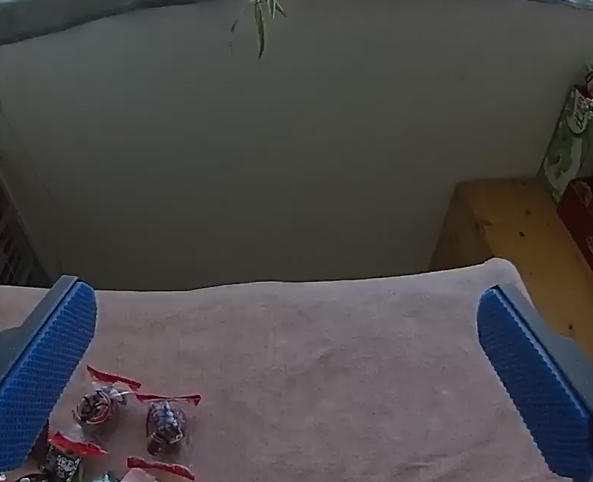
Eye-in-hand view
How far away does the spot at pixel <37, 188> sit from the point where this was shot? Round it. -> 0.86 m
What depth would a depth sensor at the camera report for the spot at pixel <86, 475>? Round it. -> 0.32 m
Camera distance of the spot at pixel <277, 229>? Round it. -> 0.98 m
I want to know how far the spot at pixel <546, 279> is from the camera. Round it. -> 0.77 m
